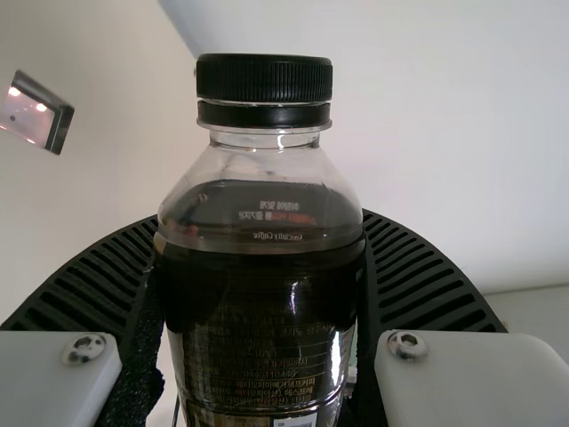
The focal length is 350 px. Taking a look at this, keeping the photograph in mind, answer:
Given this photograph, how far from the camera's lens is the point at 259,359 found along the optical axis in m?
0.09

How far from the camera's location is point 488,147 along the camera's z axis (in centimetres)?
65.6

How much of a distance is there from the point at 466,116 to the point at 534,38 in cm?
14.7

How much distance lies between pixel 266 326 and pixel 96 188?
36.2 cm

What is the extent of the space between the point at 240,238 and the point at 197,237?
1.1 centimetres

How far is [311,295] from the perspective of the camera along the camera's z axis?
0.289 ft

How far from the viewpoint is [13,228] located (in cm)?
29.4

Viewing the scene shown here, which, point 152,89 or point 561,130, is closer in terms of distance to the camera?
point 152,89

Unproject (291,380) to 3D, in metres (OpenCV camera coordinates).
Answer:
(0.002, 0.047, 0.094)

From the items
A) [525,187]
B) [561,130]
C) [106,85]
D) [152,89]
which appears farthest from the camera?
[525,187]

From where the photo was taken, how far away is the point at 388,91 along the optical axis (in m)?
0.58

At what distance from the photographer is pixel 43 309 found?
0.261ft

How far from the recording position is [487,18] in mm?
456

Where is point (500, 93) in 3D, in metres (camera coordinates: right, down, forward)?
(0.344, -0.182, 0.548)

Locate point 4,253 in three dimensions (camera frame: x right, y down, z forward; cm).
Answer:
(-23.6, 3.8, 29.0)

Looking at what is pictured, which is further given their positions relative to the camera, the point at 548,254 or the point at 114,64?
the point at 548,254

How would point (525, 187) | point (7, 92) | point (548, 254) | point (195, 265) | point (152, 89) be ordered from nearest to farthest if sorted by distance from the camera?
point (195, 265), point (7, 92), point (152, 89), point (525, 187), point (548, 254)

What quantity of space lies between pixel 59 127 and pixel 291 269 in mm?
340

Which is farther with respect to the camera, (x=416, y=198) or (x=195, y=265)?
(x=416, y=198)

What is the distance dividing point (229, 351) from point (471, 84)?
0.59m

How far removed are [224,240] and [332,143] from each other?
637 millimetres

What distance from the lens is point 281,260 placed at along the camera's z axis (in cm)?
8.5

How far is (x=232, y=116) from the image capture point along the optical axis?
89mm
